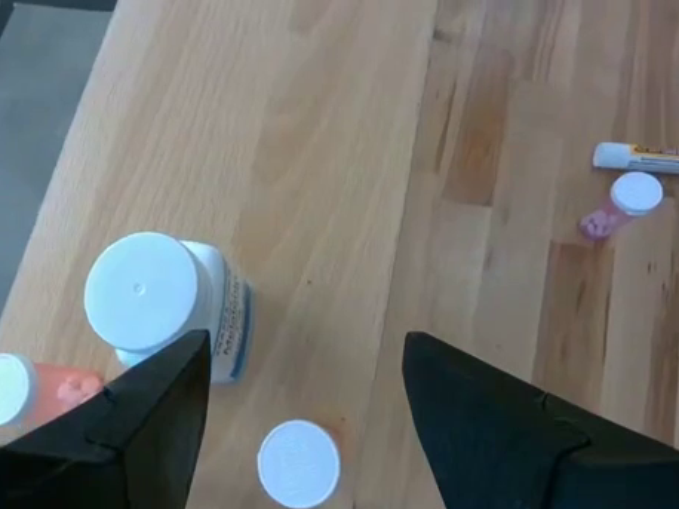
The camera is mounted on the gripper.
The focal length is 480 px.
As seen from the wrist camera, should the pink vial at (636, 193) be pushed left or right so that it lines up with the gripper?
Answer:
left
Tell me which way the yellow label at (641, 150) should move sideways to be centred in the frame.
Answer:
left
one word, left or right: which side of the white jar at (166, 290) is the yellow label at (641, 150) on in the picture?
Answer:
right
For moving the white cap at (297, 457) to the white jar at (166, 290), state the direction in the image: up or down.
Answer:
up
